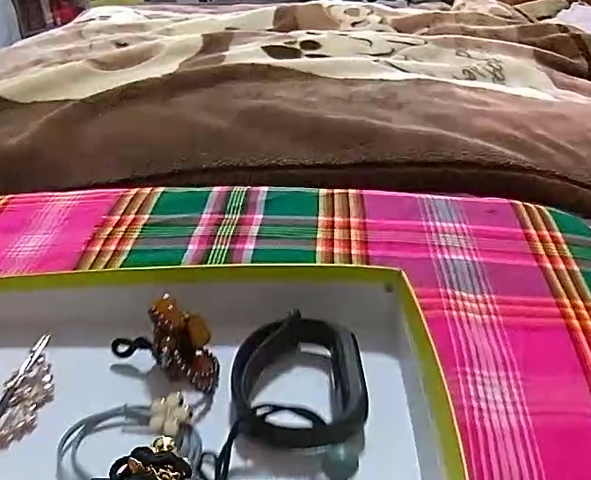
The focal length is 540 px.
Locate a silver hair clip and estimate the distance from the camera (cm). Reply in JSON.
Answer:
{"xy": [18, 400], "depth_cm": 20.9}

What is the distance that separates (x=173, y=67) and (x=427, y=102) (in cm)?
42.4

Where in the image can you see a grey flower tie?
(137, 431)

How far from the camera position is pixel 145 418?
206 millimetres

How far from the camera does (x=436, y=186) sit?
65.6 centimetres

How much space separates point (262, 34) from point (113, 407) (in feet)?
3.422

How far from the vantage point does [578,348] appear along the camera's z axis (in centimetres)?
25.6

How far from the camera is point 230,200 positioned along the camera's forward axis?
0.375m

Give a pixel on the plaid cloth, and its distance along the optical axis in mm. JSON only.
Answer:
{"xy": [586, 404], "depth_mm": 223}

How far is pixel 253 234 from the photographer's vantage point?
336 mm

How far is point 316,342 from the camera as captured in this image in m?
0.242

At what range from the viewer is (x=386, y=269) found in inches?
9.84

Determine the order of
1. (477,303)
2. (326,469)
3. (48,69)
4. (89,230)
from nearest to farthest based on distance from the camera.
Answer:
(326,469)
(477,303)
(89,230)
(48,69)

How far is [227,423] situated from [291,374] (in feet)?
0.129

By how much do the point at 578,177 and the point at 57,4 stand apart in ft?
8.472

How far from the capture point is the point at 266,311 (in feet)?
0.831

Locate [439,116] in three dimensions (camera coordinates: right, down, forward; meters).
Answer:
(0.209, -0.178, 0.740)

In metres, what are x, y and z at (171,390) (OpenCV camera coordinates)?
(-0.053, 0.065, 0.222)

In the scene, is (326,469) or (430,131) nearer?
(326,469)

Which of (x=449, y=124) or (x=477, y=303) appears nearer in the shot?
(x=477, y=303)

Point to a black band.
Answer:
[300,378]
